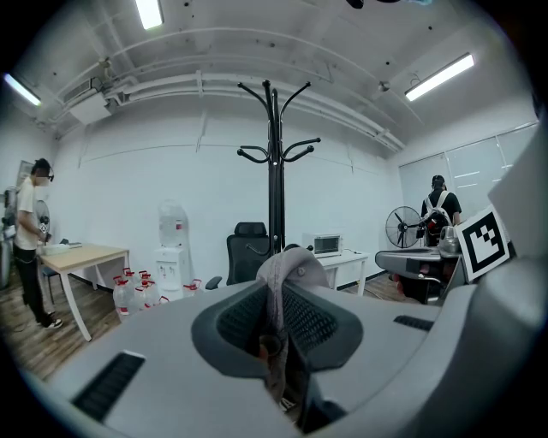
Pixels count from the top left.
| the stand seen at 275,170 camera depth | 16.6 in |
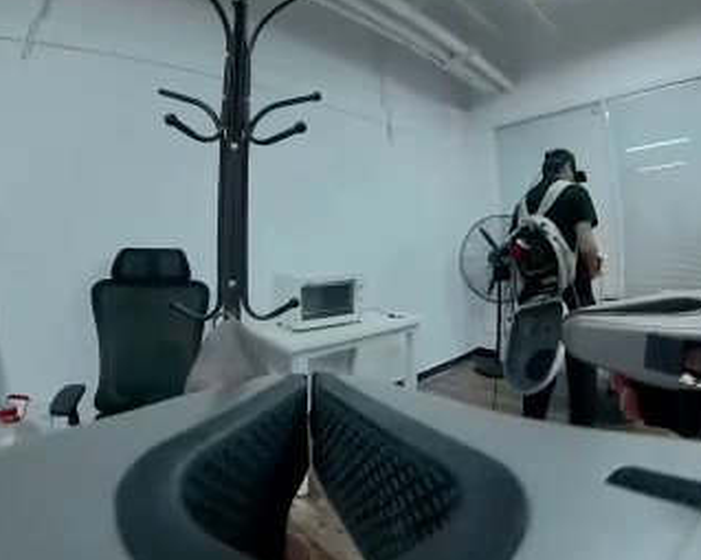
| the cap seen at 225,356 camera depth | 17.3 in |
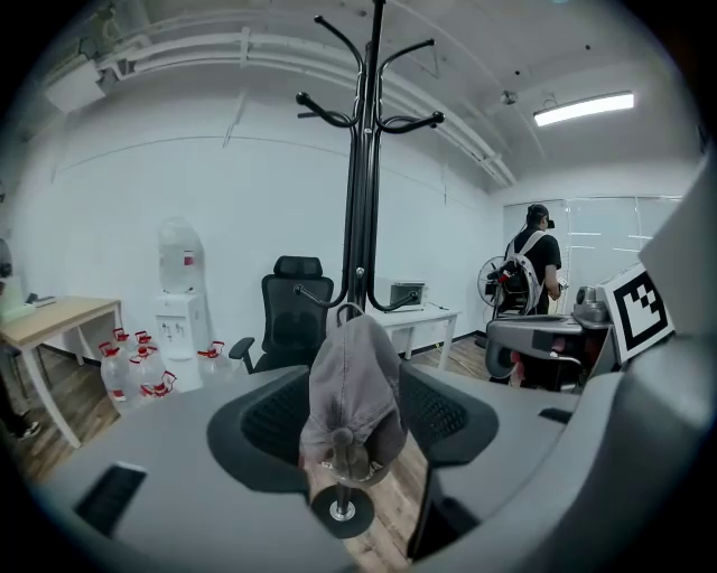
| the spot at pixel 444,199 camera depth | 79.1 in |
